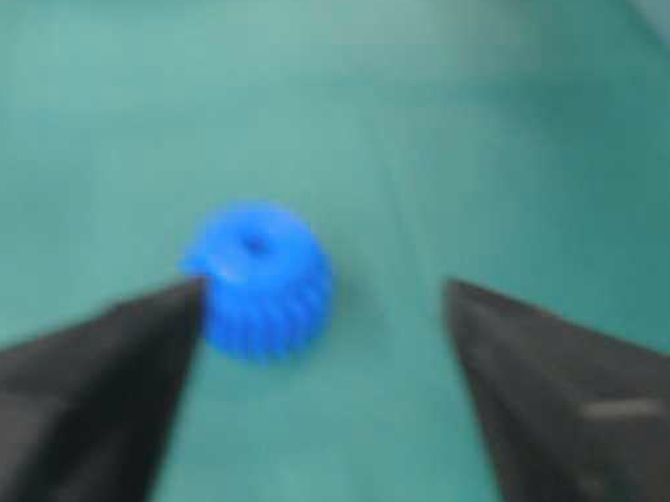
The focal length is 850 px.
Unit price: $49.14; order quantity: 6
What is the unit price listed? The listed unit price is $49.14.
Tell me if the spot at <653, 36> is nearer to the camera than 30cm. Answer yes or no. No.
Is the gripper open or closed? It is open.
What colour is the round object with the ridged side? The round ridged object is blue.
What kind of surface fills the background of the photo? A plain green surface
